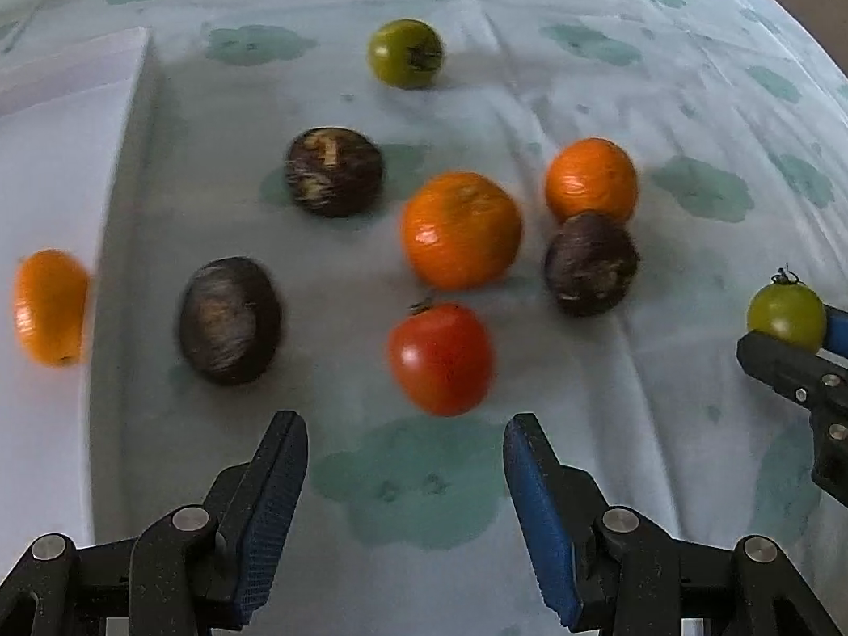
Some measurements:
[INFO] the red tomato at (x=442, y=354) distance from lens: 141 millimeters
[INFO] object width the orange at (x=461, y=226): 41 millimeters
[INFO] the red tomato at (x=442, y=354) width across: 30 millimeters
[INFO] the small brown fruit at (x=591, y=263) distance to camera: 165 millimeters
